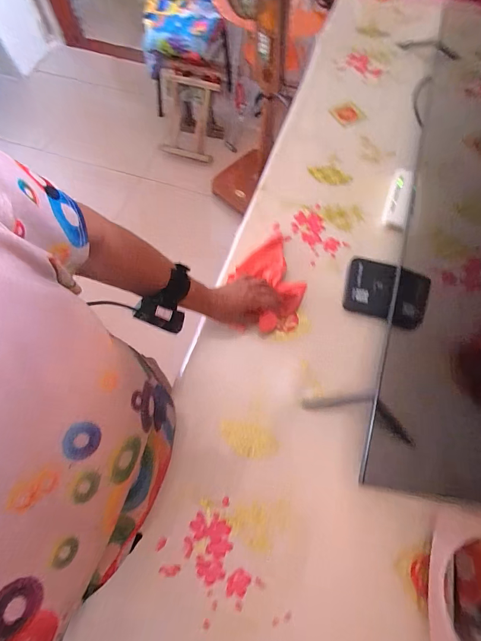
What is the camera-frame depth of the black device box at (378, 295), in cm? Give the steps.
Opposite edges: (344, 284), (427, 304)
Physical size parallel to the image plane ~ 15.4 cm
Size in pixels = sqrt((427 - 344)**2 + (304 - 284)**2) = 85 px
Focal length ~ 330 px
Distance from the camera = focal length * physical size / size in pixels = 330 * 15.4 / 85 = 59.8 cm
